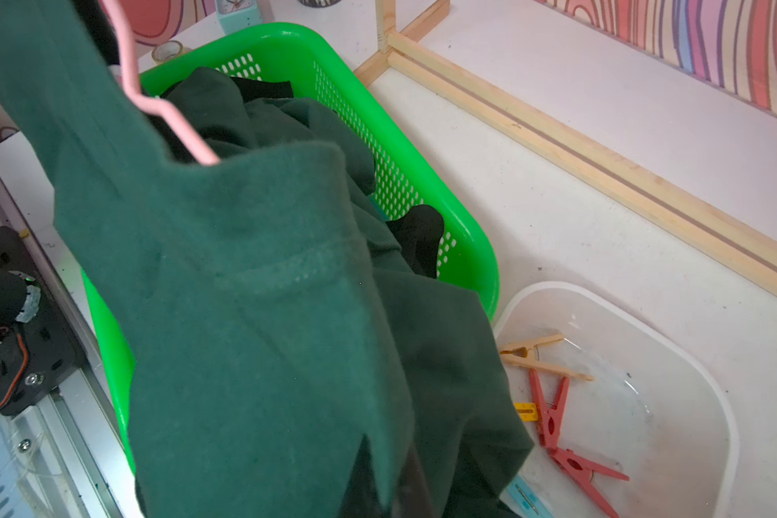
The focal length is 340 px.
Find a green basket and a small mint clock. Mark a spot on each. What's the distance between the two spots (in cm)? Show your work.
Green basket: pixel (272, 51), depth ≈ 37.4 cm
Small mint clock: pixel (238, 12), depth ≈ 48.5 cm
Offset in the image plane ≈ 14.5 cm
Depth offset = 48.5 - 37.4 = 11.1 cm
Straight-line distance = √(offset in the image plane² + depth offset²) = √(14.5² + 11.1²) = 18.3 cm
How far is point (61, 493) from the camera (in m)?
0.28
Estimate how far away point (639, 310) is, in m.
0.32
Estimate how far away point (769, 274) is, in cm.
31.0
